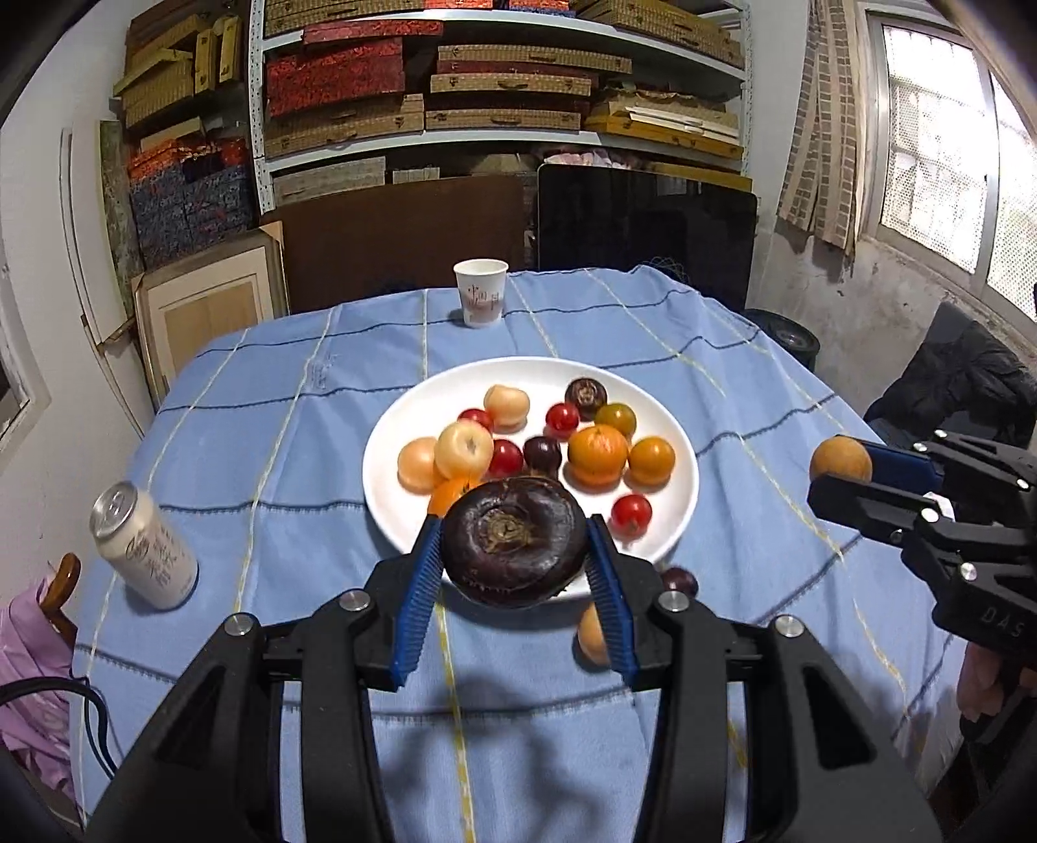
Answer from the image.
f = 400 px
1. If I flick the small dark fruit at (681, 579) sideways toward whichever left-or-right border of the image is farthest, does it go right or left?
left
2. If the camera were pointing due south, would the paper cup be west or east of the small dark fruit at (681, 579)?
east
3. After an up-down flip of the picture, where would the paper cup sit relative to the round tan fruit at (841, 458): right or left?
left
